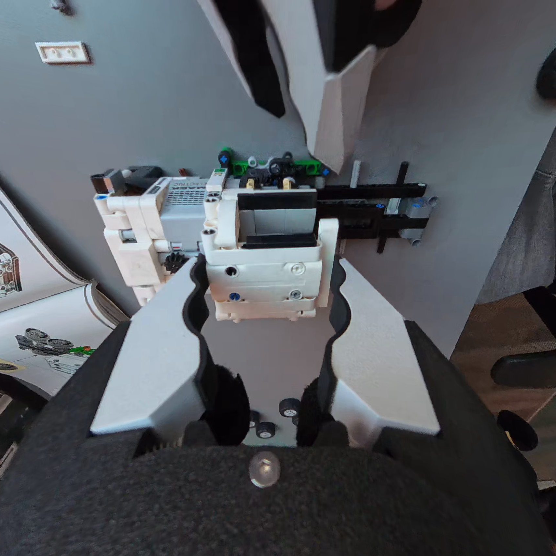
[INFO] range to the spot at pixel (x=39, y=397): 12.9 in
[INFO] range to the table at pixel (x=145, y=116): 6.4 in
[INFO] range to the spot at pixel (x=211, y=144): 6.8 in
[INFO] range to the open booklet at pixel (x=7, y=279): 8.0 in
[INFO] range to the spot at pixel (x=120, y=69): 5.8 in
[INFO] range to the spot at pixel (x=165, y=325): 3.4 in
